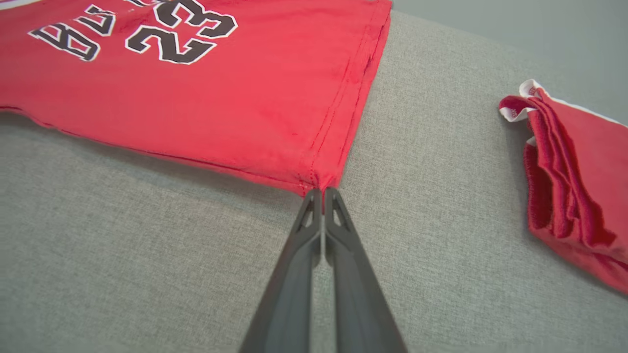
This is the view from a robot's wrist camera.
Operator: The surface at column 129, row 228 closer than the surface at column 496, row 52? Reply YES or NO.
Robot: YES
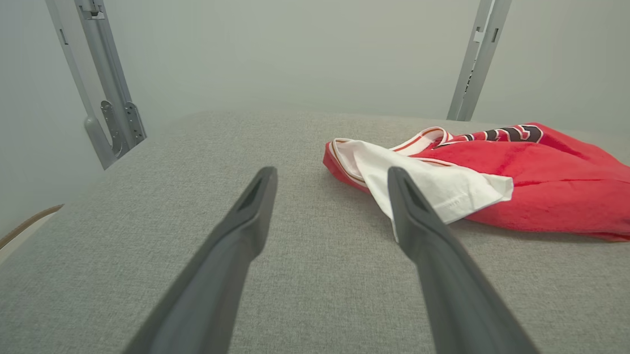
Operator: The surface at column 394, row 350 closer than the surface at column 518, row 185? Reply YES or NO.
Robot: YES
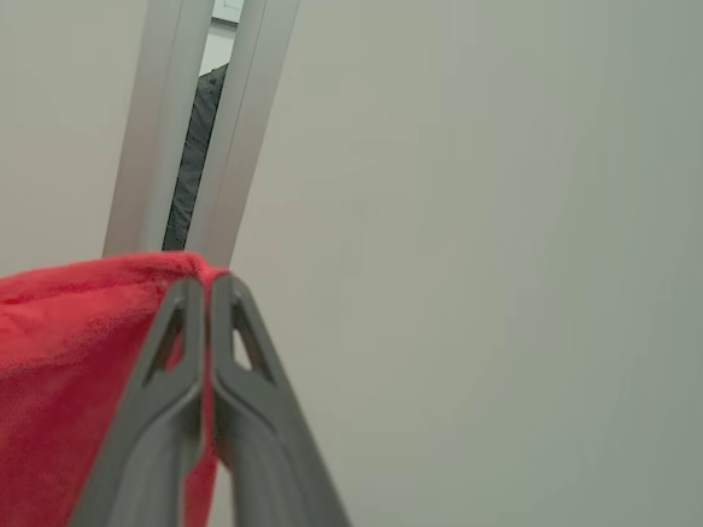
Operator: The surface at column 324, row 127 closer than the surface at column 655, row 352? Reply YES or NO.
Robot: YES
